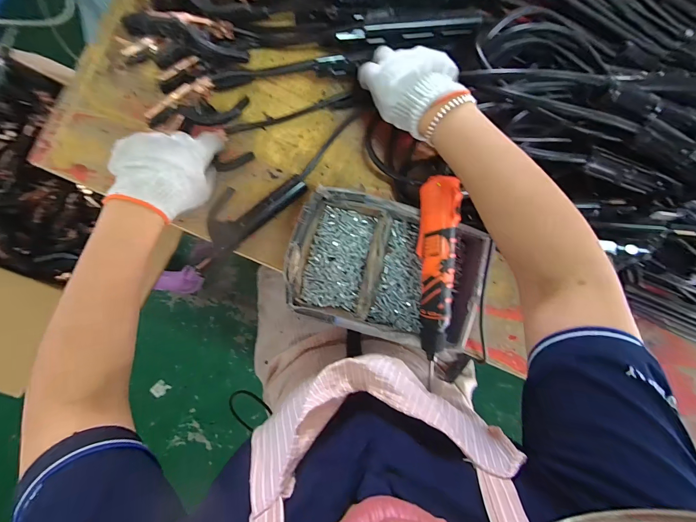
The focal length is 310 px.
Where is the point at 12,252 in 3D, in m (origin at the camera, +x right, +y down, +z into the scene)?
(-0.607, -0.015, 0.571)

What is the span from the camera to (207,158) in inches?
15.29

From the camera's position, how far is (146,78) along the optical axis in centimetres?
43.8

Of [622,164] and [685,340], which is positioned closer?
[622,164]

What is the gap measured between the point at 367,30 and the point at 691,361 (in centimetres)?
72.5

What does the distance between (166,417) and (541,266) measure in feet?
4.378

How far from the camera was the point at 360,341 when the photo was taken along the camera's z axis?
0.494 metres

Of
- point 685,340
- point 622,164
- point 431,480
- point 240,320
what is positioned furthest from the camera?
point 240,320

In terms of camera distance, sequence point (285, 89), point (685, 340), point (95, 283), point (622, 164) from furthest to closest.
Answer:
point (685, 340) > point (285, 89) > point (622, 164) > point (95, 283)

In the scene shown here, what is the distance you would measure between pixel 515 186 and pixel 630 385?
0.174 m

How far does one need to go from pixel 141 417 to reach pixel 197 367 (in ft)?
0.792

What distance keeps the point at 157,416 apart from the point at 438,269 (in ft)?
4.038

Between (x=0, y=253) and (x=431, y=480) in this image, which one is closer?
(x=431, y=480)

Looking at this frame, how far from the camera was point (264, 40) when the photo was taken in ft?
1.421

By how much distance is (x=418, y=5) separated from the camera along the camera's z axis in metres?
0.404

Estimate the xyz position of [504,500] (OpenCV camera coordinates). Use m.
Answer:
(0.102, 0.157, 0.206)

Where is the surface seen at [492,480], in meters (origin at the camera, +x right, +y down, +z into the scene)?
(0.101, 0.154, 0.221)

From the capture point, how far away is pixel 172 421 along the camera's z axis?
3.771ft

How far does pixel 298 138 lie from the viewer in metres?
0.463

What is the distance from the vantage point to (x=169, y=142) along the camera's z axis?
0.358 metres

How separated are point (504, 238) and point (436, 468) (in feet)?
0.681

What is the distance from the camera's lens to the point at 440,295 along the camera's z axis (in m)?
0.396

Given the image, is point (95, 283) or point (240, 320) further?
point (240, 320)
